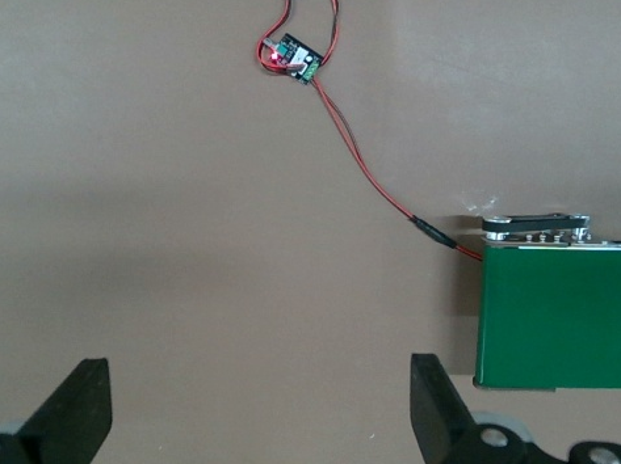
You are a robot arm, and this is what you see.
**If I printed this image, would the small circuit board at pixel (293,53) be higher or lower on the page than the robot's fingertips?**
higher

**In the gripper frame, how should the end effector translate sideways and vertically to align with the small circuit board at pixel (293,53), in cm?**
right: 0.7; up: 16.0

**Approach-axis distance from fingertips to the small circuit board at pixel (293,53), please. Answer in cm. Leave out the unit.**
39.3

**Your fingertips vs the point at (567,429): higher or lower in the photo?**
higher

